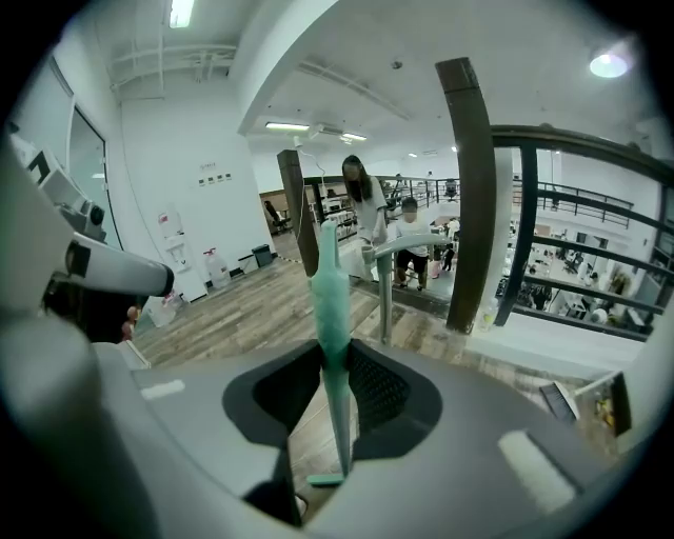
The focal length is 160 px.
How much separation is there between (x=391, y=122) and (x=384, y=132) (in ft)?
1.453

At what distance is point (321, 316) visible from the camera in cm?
9.7

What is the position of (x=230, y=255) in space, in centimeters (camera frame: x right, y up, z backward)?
(-164.5, 15.8, -216.9)

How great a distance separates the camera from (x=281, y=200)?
504.6 cm

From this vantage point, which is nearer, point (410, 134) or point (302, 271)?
point (302, 271)

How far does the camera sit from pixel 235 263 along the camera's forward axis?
224.2cm

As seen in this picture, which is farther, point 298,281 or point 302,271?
point 302,271

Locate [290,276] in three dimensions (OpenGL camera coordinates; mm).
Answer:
(-587, -132, -1915)

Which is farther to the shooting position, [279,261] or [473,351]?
[279,261]

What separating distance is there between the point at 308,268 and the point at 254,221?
1.453 metres

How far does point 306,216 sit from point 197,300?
186.1cm

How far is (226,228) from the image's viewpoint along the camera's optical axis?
2.089m

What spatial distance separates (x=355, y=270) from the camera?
6.728 ft

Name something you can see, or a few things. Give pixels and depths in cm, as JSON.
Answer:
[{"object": "broom", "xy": [329, 317], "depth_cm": 9.6}]

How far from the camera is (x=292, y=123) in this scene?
133.21 inches

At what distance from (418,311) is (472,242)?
0.589 m

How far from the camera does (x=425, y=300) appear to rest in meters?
1.050

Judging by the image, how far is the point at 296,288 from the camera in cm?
159.3
